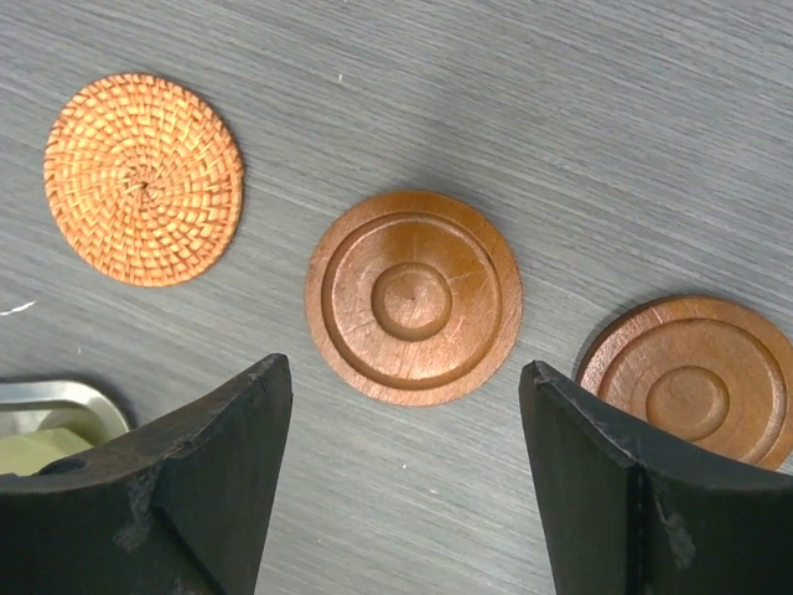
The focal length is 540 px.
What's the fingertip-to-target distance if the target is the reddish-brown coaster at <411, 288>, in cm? 12.4
